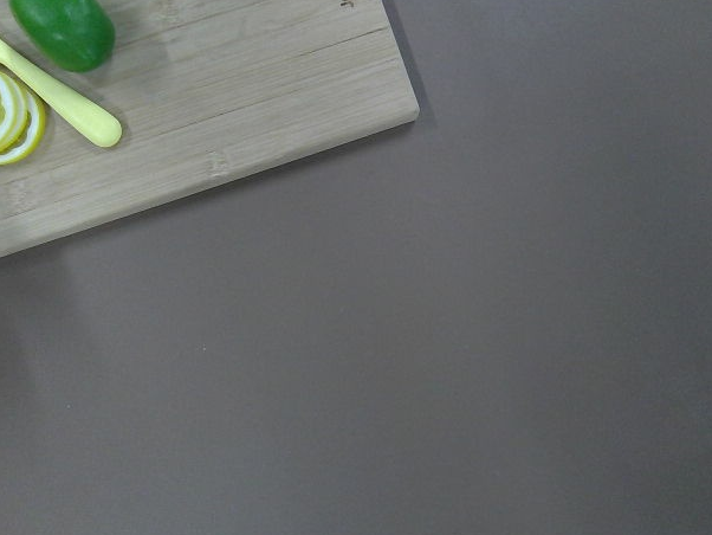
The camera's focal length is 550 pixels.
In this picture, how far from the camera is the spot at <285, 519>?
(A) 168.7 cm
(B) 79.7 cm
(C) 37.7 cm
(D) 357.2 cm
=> C
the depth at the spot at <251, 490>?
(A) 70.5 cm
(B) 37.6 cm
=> B
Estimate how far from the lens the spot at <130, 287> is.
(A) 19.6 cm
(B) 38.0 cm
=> B
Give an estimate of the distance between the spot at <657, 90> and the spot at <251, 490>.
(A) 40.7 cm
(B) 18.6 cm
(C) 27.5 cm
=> A
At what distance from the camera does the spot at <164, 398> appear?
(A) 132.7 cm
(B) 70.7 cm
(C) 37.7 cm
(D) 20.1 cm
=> C
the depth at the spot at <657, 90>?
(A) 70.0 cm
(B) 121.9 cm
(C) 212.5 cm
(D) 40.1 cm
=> D
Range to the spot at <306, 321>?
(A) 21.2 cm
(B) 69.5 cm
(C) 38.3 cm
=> C
